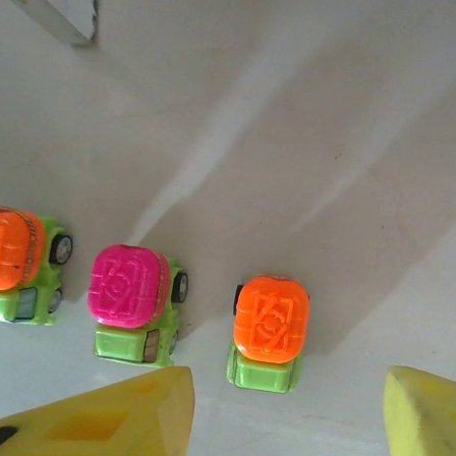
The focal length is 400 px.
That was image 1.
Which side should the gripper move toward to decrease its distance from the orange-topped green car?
left
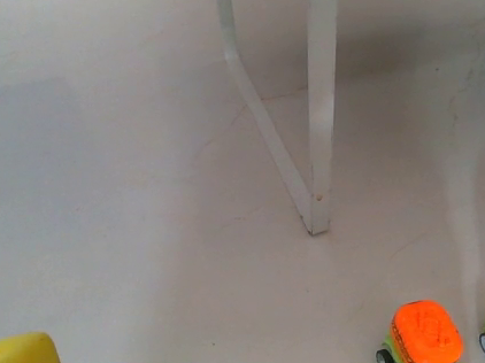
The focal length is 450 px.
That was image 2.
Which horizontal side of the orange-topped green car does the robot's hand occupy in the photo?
left
